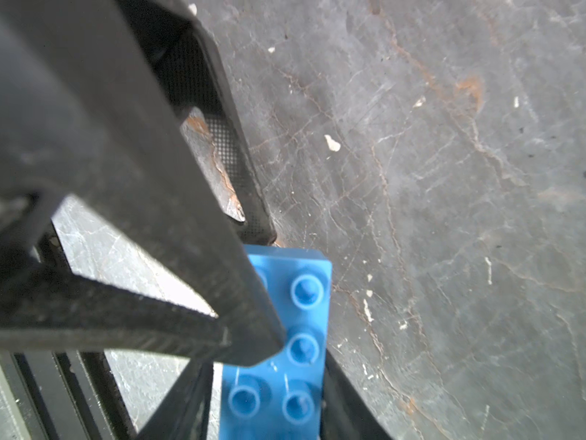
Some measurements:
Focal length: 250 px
1. you're the gripper. is the blue brick less than 1.4 in from your fingertips? (yes/no)
Yes
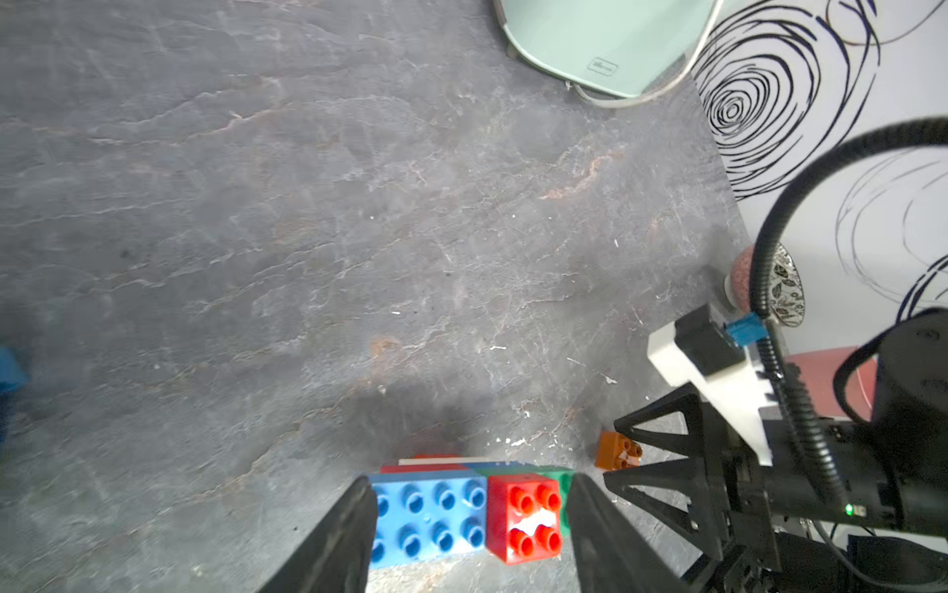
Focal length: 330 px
2. you're the gripper. is the blue brick at pixel (432, 505) less than 5 in from your fingertips? (yes/no)
Yes
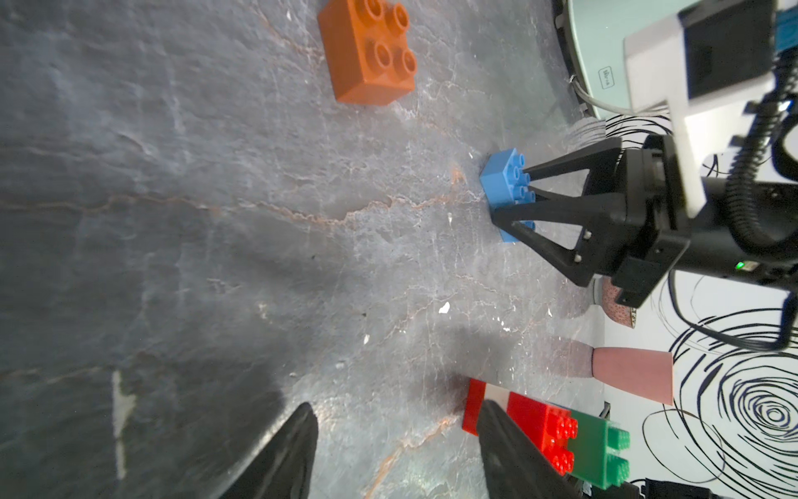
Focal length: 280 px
3. you're the gripper. is the orange brick at pixel (372, 65) less than 10 in from your fingertips? (yes/no)
Yes
